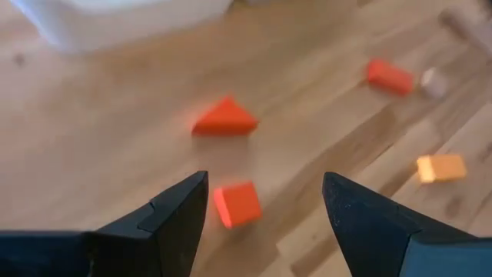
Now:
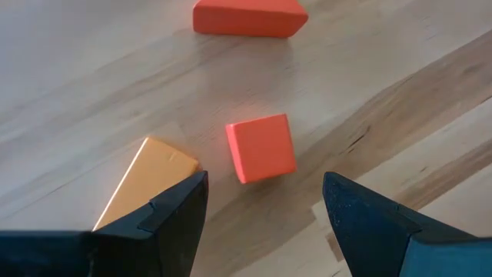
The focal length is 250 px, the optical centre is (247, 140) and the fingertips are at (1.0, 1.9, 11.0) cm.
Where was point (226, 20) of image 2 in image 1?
[213, 129]
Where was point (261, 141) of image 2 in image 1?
[239, 198]
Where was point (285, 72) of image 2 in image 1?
[248, 155]
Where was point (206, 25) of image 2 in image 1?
[201, 131]
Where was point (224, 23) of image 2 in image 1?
[212, 130]
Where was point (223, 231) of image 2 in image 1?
[214, 269]
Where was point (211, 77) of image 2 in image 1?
[204, 161]
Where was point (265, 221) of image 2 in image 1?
[244, 260]
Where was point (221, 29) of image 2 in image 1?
[210, 133]
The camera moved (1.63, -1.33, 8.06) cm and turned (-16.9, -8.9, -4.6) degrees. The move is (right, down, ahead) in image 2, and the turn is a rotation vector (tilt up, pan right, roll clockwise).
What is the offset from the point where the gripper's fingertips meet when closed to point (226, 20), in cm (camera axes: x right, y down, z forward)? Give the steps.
Match in image 1: (213, 129)
Lens distortion: small
Corrected for the turn = (213, 129) rotated by (16.9, 8.9, 4.6) degrees = (256, 51)
Parallax in y = 51 − 20 = 31 px
Pixels from centre = 51 − 140 = -89 px
Depth = (focal length × move down − pixels from centre × move ahead) ÷ parallax = (250 × (-1.33) − (-89) × 8.06) ÷ 31 = (-332.5 − (-717.34)) ÷ 31 = 384.84 ÷ 31 = 12.4 cm
Right of the camera = (x − centre x) × depth ÷ focal length = (226 − 247) × 12.4 ÷ 250 = -1.0 cm
Down from the camera = (y − centre y) × depth ÷ focal length = (20 − 140) × 12.4 ÷ 250 = -6.0 cm
From the fingertips = (right, down, depth) − fingertips = (-1.0, -6.0, 12.4) − (1.0, 1.9, 11.0) = (-2.0, -7.9, 1.4) cm
Between the fingers? no
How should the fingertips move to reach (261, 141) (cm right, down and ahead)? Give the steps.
Match in image 1: (239, 198)
Lens distortion: small
Corrected for the turn = (239, 198) rotated by (16.9, 8.9, 4.6) degrees = (276, 124)
Parallax in y = 124 − 141 = -17 px
Pixels from centre = 124 − 140 = -16 px
Depth = (focal length × move down − pixels from centre × move ahead) ÷ parallax = (250 × (-1.33) − (-16) × 8.06) ÷ (-17) = (-332.5 − (-128.96)) ÷ (-17) = -203.54 ÷ (-17) = 12.0 cm
Right of the camera = (x − centre x) × depth ÷ focal length = (261 − 247) × 12.0 ÷ 250 = 0.7 cm
Down from the camera = (y − centre y) × depth ÷ focal length = (141 − 140) × 12.0 ÷ 250 = 0.0 cm
From the fingertips = (right, down, depth) − fingertips = (0.7, 0.0, 12.0) − (1.0, 1.9, 11.0) = (-0.3, -1.9, 1.0) cm
Between the fingers? no
